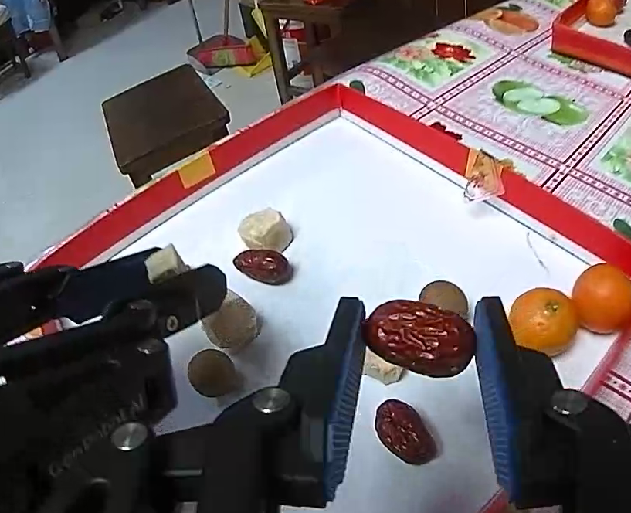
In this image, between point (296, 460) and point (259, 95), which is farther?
point (259, 95)

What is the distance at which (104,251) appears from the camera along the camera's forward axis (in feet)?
0.900

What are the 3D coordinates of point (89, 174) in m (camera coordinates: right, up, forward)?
(-0.900, 0.283, 1.709)

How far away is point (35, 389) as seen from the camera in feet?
0.301

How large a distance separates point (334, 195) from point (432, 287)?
102 mm

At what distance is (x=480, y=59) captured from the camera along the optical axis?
0.365 metres

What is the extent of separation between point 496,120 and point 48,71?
325.8 centimetres

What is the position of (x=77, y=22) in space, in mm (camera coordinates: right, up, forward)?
(-1926, 1664, 3011)

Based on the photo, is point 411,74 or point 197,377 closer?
point 197,377

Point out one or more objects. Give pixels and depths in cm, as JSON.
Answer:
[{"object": "red date", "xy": [420, 337], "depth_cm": 11.5}]

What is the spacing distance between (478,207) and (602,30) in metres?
0.298

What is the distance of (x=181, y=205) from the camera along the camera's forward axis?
0.293 metres

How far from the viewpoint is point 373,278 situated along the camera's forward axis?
0.237m

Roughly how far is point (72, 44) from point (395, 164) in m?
3.514

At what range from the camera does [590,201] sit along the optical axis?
0.809 feet

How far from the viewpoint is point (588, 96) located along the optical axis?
313 mm

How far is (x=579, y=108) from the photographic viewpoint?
0.304 meters

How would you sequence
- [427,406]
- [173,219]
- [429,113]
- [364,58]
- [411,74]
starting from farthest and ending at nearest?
[364,58] → [411,74] → [429,113] → [173,219] → [427,406]
